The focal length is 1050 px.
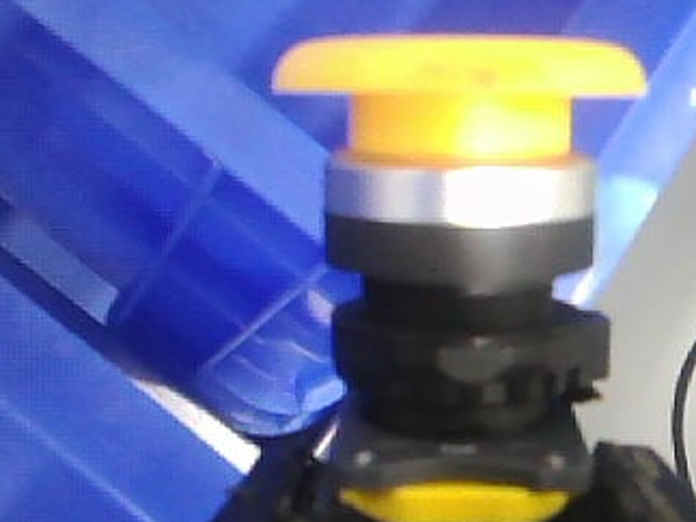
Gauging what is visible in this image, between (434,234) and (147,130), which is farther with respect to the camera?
(147,130)

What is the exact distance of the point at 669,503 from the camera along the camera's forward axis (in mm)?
104

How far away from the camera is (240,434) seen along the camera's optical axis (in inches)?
13.17

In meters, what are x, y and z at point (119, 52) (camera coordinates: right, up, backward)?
(-0.040, 0.036, -0.191)

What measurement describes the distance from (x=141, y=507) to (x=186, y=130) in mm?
65

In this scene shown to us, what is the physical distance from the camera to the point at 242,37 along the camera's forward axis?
37.4 cm

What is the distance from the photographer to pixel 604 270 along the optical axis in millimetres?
203

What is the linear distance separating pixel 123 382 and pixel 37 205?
0.393ft

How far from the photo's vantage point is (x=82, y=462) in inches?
6.61

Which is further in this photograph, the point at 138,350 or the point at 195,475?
the point at 138,350

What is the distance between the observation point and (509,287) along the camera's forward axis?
0.10m

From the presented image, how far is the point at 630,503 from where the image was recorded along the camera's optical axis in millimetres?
104

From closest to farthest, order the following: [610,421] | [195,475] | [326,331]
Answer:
[195,475] → [326,331] → [610,421]

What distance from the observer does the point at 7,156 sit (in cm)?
25.4

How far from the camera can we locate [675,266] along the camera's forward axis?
1300 mm

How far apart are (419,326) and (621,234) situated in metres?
0.11

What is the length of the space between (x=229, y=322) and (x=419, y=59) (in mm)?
179

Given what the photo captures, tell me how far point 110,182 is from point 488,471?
0.520ft

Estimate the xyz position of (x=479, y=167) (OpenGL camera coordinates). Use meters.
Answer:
(0.012, 0.009, -0.099)

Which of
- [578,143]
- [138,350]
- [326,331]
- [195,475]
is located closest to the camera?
[195,475]

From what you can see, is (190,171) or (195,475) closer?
(195,475)

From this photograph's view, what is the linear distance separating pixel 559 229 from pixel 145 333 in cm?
23.0

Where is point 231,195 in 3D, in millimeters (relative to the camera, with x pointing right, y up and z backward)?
(-22, 13, -209)
